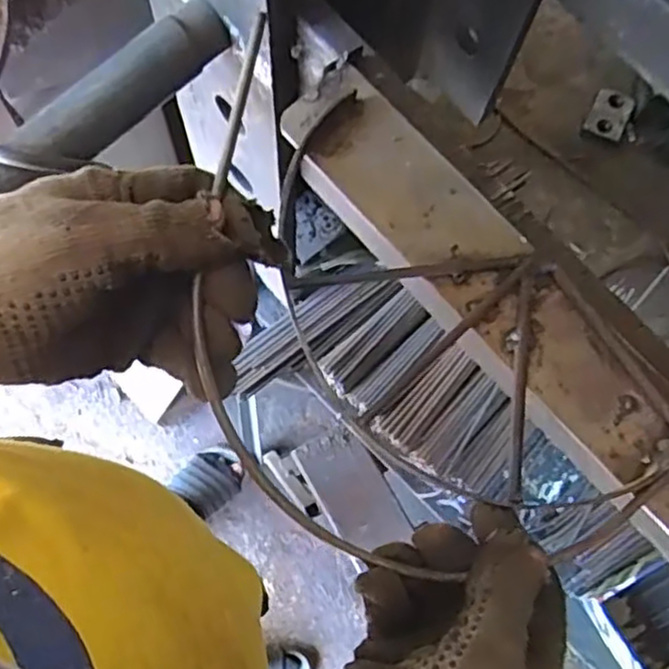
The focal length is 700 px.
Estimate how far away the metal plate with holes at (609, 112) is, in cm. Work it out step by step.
Edges: (619, 91), (598, 138)
True size ≈ 10.1 cm
Apparent size = √((619 - 598)² + (138 - 91)²) = 51 px
Depth = focal length · true size / apparent size = 700 · 10.1 / 51 = 138.6 cm
